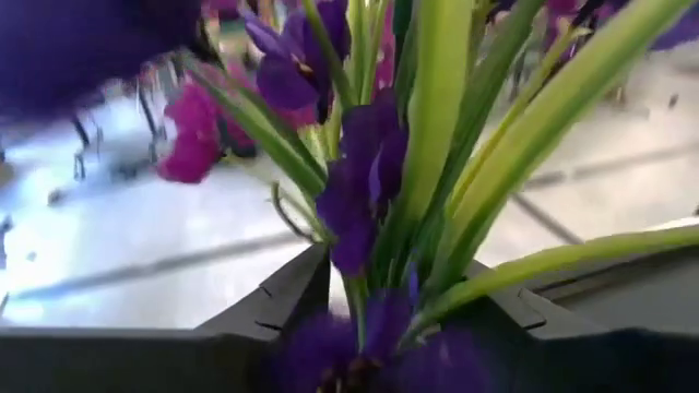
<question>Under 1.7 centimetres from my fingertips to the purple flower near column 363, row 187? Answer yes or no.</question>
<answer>no</answer>
